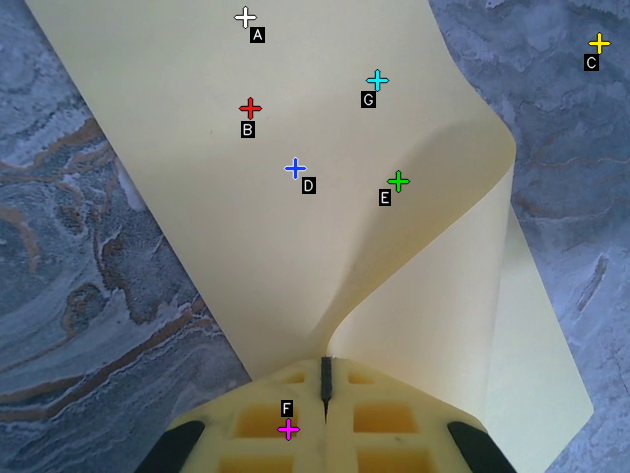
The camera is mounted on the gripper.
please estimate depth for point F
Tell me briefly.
Depth: 7.1 cm.
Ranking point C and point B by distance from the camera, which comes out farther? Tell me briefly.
Farther: point C
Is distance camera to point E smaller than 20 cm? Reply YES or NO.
YES
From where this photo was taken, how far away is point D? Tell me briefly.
Close to 9.4 cm.
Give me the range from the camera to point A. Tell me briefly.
Its depth is about 9.0 cm.
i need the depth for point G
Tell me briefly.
Estimated at 10.4 cm.
